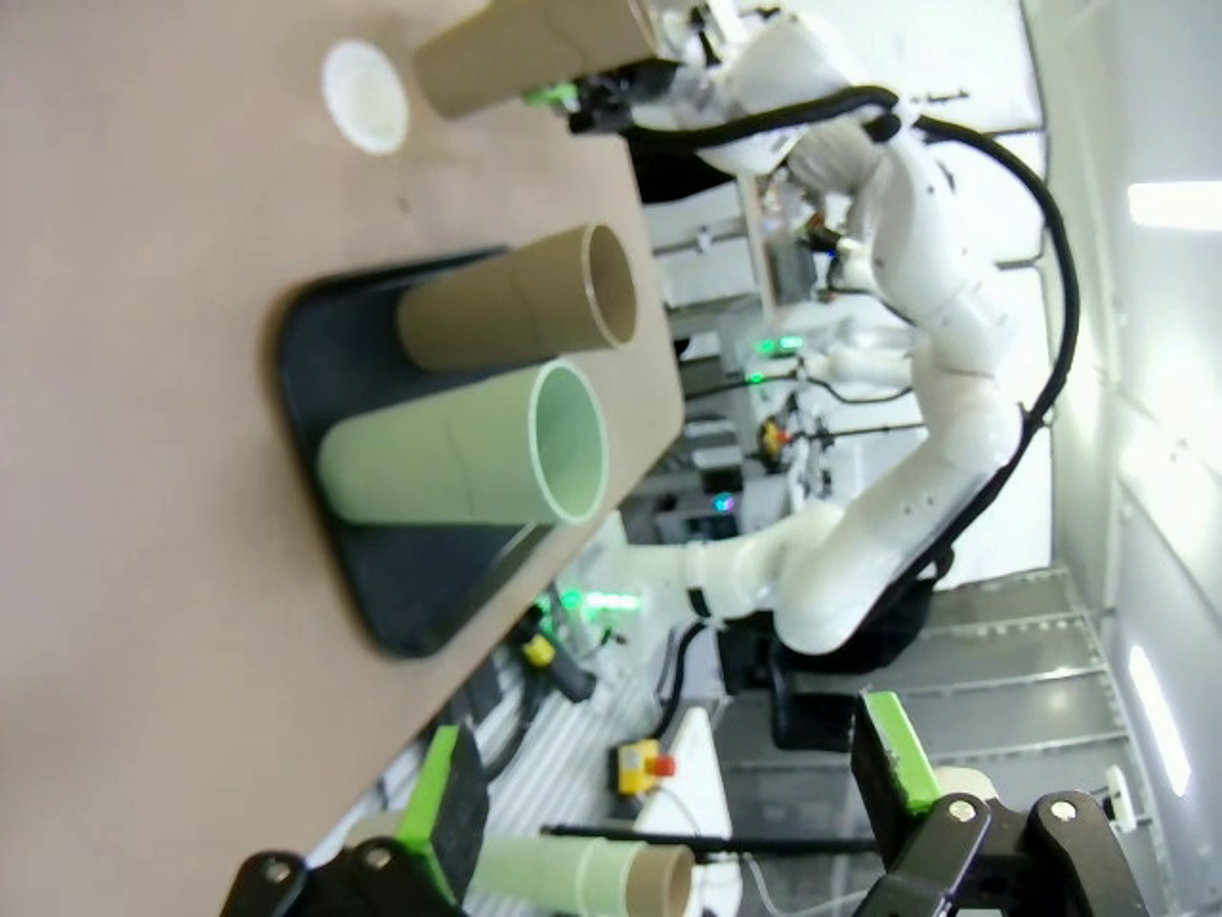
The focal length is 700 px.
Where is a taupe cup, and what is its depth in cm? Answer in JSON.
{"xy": [554, 297], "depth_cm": 41.4}
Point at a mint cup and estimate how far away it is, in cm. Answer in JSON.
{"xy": [506, 449], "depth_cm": 32.9}
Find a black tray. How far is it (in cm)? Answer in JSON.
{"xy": [417, 577], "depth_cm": 47.5}
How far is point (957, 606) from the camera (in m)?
4.15
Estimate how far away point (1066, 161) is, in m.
3.14
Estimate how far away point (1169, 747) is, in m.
2.24
